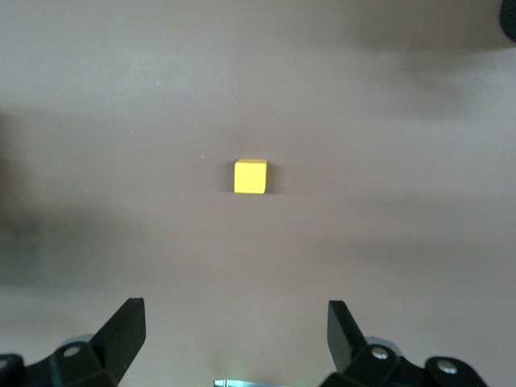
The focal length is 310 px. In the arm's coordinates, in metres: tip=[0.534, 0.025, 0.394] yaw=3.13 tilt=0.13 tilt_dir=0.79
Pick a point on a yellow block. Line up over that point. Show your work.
Yellow block: at (250, 171)
Going straight down, the gripper lands at: (271, 181)
Error right in the image: about -0.032 m
Error up in the image: about 0.026 m
Image right, in the arm's axes = (cos(yaw), sin(yaw)) = (cos(3.13), sin(3.13)) = (-1.000, 0.012)
Image up, in the arm's axes = (-sin(yaw), cos(yaw)) = (-0.012, -1.000)
Move = error right * image right + error up * image up = -0.032 * (-1.000, 0.012) + 0.026 * (-0.012, -1.000) = (0.032, -0.026) m
Goal = tip + move = (0.534, 0.025) + (0.032, -0.026) = (0.566, -0.001) m
Distance to move = sqrt(0.032^2 + (-0.026)^2) = 0.041 m
Lined up already (within 0.02 m)? 0.041 >= 0.02, so no
